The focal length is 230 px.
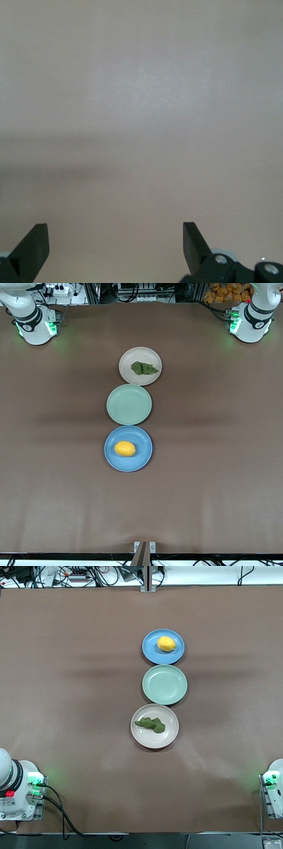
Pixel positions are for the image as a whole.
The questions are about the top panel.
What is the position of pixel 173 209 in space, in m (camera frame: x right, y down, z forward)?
(0.094, 0.199, 0.674)

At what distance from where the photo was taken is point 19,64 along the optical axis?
22.30 inches

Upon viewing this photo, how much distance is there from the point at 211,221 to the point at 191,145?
0.803ft

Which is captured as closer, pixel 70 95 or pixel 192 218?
pixel 70 95

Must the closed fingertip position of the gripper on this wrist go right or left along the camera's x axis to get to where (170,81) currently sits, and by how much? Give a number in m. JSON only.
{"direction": "right", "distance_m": 0.094}

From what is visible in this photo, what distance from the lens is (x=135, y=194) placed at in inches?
25.78

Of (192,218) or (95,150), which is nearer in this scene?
(95,150)

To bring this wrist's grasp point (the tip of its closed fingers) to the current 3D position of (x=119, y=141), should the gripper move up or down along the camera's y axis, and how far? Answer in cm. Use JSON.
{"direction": "up", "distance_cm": 6.0}

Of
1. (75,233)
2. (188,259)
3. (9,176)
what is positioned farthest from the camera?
(75,233)

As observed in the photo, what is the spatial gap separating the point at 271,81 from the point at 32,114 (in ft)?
2.154

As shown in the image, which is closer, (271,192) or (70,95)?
(70,95)

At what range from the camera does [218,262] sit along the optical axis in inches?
4.07

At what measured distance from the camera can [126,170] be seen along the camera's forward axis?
641 millimetres

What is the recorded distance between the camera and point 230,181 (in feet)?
2.228

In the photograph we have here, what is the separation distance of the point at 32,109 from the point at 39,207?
0.276m

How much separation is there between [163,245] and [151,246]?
36 mm

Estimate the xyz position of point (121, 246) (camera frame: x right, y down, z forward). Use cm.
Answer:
(-5.9, 31.5, 67.6)

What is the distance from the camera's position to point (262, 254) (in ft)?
2.397

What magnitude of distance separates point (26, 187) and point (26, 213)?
0.079 meters

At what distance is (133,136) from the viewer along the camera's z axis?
627 millimetres

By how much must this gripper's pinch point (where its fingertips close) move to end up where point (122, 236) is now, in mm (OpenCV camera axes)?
(-39, 220, 508)

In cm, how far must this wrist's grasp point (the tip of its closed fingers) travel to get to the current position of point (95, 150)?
47.3

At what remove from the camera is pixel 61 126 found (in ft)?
1.977

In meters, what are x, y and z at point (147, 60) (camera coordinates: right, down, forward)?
(0.016, -0.213, 0.600)

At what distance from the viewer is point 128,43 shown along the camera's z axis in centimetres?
58.8

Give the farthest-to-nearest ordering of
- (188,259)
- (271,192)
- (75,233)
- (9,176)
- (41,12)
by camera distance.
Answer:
(271,192), (75,233), (9,176), (41,12), (188,259)

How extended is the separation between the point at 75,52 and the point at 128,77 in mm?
151
